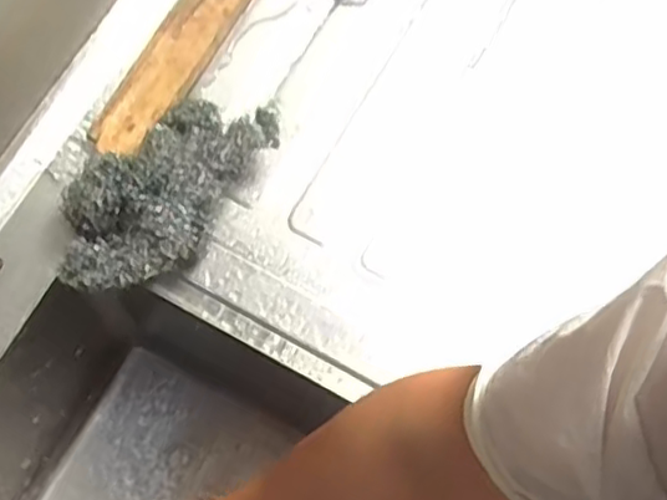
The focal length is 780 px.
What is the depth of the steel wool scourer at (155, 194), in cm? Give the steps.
Edge pixels: (60, 267), (279, 134)
True size ≈ 18.2 cm
Size in pixels = √((279 − 60)² + (267 − 134)²) = 256 px
Distance = focal length × true size / size in pixels = 780 × 18.2 / 256 = 55.5 cm
